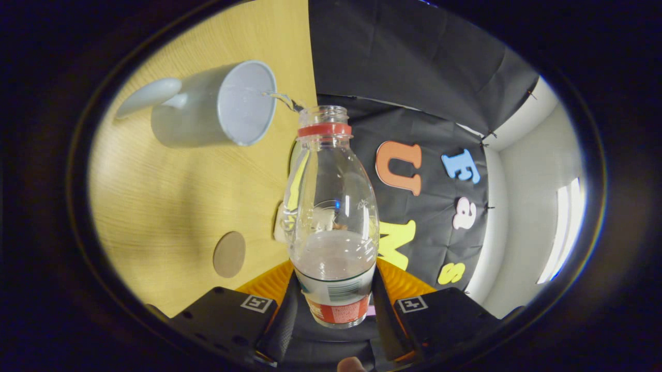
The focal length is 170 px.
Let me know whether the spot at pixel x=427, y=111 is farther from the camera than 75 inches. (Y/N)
N
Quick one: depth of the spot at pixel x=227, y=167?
about 9.8 inches
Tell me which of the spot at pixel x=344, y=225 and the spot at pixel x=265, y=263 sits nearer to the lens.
the spot at pixel x=344, y=225
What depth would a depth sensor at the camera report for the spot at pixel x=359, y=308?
about 4.2 inches
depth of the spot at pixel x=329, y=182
about 3.6 inches
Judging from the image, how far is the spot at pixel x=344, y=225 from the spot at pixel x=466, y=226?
about 50.4 inches
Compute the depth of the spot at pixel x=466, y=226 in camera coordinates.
about 36.6 inches
